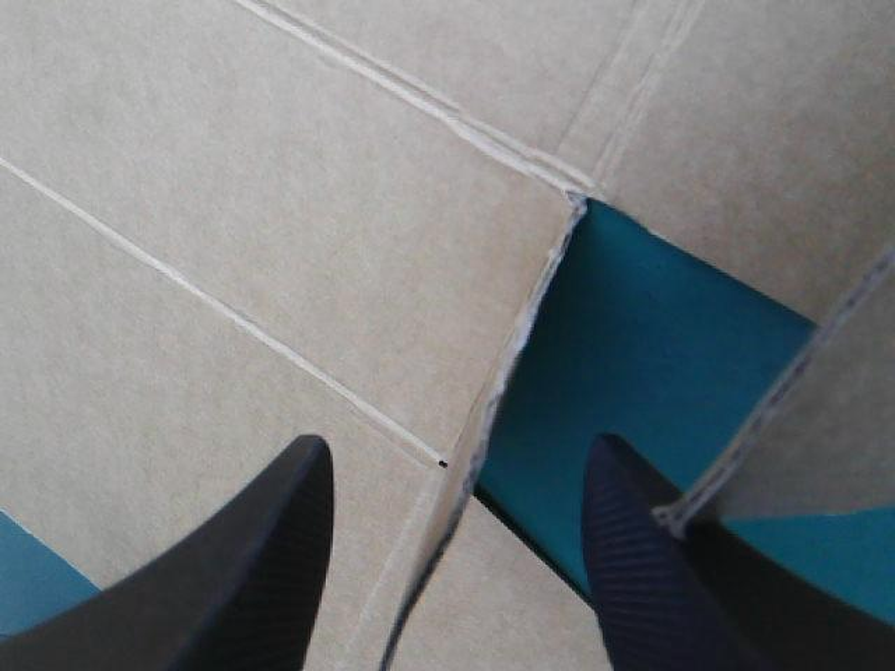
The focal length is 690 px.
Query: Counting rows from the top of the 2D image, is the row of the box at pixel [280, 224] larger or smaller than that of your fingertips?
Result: smaller
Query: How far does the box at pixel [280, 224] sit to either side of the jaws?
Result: 5.0 centimetres to the left
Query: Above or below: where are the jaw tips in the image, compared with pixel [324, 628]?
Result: above
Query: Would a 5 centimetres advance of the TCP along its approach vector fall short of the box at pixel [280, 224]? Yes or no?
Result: yes
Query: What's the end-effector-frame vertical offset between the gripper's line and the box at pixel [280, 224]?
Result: 2.4 centimetres up
